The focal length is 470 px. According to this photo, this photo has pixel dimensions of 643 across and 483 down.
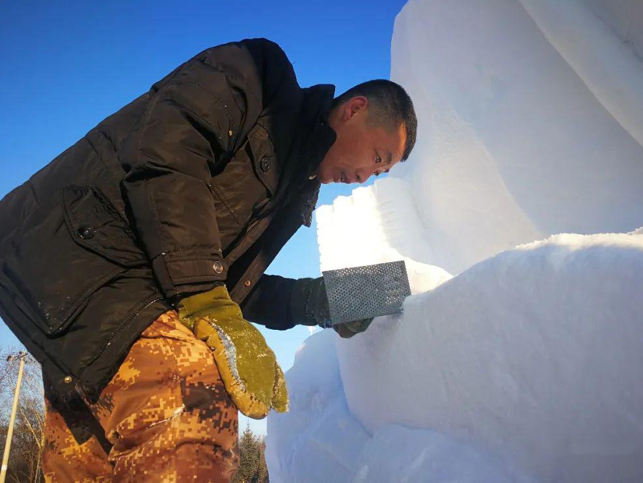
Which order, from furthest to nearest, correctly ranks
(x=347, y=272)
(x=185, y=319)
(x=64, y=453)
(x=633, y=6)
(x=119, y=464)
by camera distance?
(x=633, y=6)
(x=347, y=272)
(x=64, y=453)
(x=185, y=319)
(x=119, y=464)

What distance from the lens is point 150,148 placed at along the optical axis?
0.95 m

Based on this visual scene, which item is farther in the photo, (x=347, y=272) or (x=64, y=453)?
(x=347, y=272)

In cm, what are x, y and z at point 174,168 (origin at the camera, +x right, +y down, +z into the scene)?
(-30, -15, 97)

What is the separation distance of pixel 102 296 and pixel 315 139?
0.71 metres

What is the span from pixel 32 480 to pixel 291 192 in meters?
15.8

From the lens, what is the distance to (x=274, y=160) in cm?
122

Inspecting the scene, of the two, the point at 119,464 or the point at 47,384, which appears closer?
the point at 119,464

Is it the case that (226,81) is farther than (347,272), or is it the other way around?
(347,272)

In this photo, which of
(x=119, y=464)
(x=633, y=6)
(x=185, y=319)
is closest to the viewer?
(x=119, y=464)

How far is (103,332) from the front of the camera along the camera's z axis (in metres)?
0.91

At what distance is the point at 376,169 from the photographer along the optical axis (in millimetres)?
1530

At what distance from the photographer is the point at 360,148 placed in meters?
1.46

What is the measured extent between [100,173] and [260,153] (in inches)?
14.7

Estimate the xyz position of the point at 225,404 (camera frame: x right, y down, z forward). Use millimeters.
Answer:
(-186, 314, 913)

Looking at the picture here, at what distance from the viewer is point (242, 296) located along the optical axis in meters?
1.43

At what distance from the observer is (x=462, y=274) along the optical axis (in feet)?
4.60

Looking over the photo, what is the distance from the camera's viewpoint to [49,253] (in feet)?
3.09

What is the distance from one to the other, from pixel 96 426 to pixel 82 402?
73 millimetres

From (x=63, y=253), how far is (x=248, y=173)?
0.45 meters

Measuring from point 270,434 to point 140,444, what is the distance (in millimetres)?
1995

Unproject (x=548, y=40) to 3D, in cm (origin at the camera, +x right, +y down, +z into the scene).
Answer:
(128, -114, 271)

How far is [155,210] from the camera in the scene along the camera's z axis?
3.07 ft
